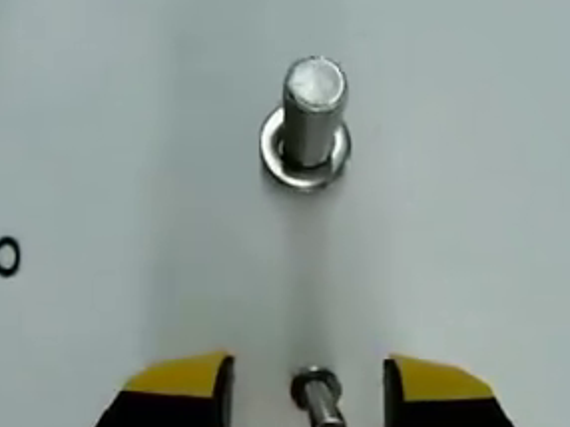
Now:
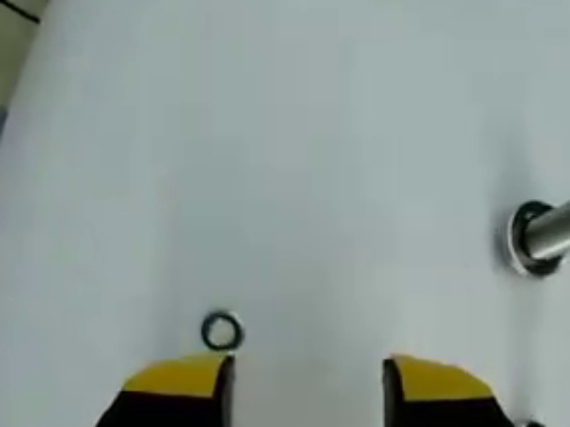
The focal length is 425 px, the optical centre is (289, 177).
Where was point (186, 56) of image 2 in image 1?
[8, 21]
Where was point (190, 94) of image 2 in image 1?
[6, 53]
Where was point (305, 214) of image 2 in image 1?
[82, 145]
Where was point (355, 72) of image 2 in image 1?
[143, 6]
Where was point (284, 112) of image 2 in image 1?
[74, 54]
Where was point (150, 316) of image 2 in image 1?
out of view
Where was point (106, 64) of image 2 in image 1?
out of view
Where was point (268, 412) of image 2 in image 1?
[54, 339]
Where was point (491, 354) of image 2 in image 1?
[277, 283]
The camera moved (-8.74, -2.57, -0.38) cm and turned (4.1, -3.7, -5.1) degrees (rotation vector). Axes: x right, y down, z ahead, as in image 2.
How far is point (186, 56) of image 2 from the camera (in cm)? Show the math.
Same point in image 1: (8, 21)
Lens distortion: too large to triangulate
Estimated depth ~ 21.5 cm
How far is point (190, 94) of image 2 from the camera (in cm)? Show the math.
Same point in image 1: (6, 53)
Lens distortion: too large to triangulate
Estimated depth ~ 20.7 cm
